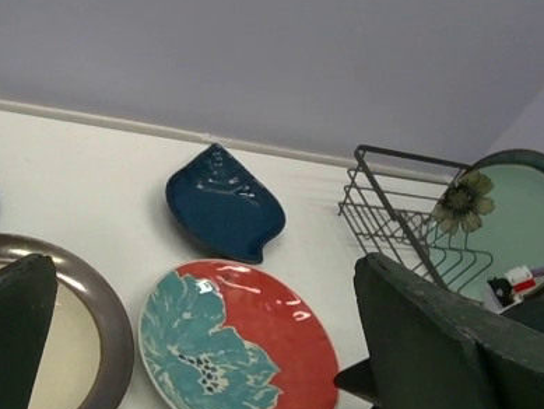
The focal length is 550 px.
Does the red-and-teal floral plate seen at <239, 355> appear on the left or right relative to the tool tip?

Right

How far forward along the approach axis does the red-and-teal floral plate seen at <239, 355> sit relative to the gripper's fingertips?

0.146 meters

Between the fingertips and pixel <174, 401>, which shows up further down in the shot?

Pixel <174, 401>

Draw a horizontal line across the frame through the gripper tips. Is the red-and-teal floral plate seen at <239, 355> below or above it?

Below

